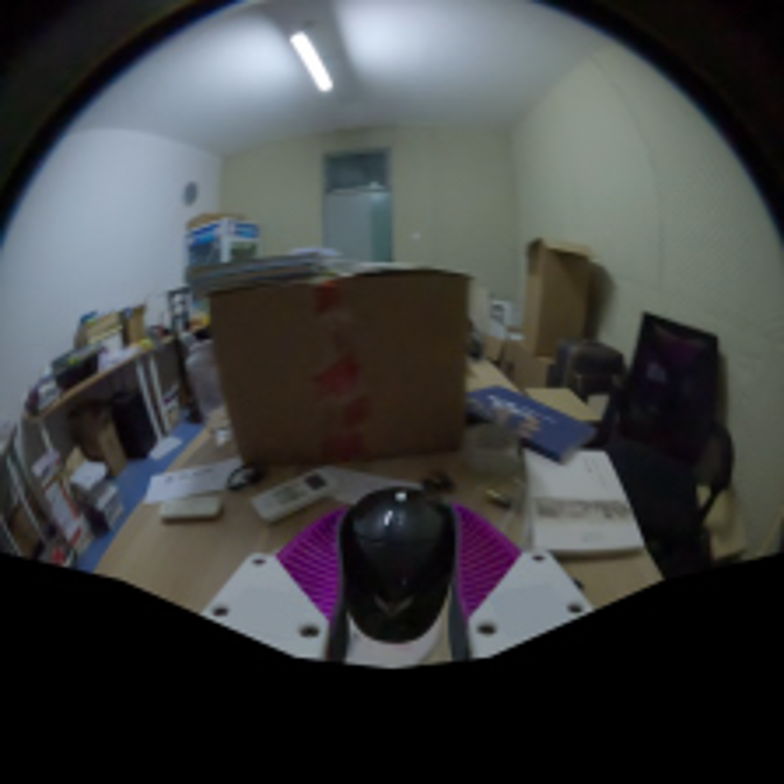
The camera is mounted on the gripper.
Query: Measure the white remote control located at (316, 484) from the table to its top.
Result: 1.9 centimetres
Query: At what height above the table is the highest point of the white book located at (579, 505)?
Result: 1.7 centimetres
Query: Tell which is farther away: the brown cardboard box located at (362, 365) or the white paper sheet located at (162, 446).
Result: the white paper sheet
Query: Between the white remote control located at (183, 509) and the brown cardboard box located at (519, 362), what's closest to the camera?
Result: the white remote control
